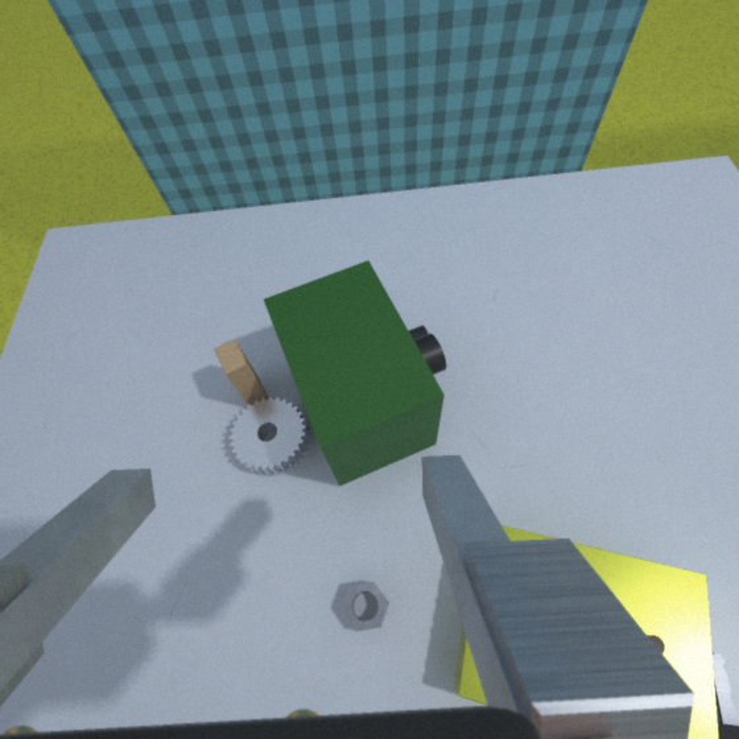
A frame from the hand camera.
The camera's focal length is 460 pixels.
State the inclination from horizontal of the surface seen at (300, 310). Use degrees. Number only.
0
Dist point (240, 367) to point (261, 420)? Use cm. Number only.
4.8
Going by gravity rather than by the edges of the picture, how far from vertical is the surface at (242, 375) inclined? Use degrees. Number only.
0
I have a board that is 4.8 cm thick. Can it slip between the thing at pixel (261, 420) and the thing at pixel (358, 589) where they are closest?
yes
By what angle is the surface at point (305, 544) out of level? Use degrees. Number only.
0
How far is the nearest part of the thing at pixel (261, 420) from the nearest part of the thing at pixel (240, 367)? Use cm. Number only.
0.5
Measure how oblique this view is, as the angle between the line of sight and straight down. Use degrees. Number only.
29
